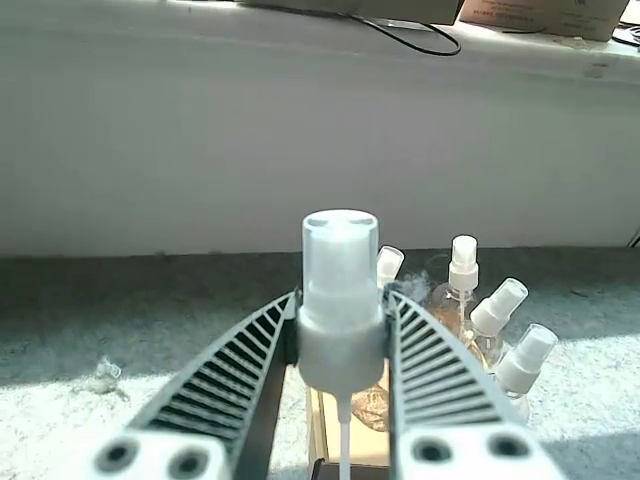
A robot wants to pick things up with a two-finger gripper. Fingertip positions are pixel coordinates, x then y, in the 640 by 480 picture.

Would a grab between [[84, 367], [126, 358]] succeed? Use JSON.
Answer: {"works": false, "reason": "slips"}

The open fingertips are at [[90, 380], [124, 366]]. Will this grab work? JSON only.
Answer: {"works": true}

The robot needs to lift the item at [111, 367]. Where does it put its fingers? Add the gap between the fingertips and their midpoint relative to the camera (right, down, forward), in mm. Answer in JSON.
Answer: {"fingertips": [[103, 360], [111, 387]], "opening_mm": 30, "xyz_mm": [-177, 111, 376]}

